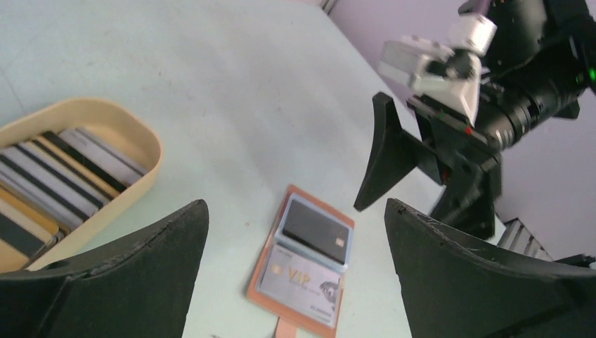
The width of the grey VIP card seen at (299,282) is 5.5 centimetres.
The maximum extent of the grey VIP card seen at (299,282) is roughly 8.8 centimetres.
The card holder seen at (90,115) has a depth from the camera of 29.1 centimetres.
